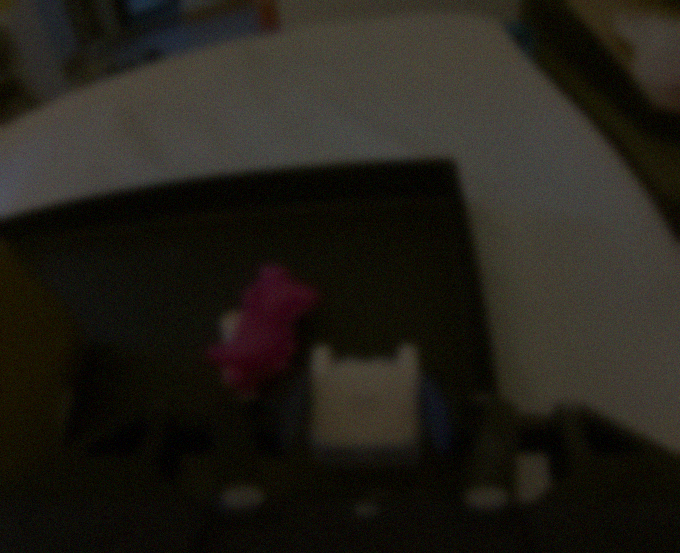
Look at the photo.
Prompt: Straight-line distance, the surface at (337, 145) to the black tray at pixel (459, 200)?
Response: Estimated: 13.9 cm.

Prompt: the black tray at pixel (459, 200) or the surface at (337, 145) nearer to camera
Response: The black tray at pixel (459, 200).

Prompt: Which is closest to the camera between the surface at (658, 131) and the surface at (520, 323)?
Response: The surface at (520, 323) is nearer the lens.

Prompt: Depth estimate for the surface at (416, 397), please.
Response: Roughly 12.0 cm.

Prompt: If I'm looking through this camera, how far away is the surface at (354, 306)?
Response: 22.6 cm or so.

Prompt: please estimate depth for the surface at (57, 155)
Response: Estimated at 41.9 cm.

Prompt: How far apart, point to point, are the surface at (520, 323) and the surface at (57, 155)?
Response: That's roughly 53.5 cm.

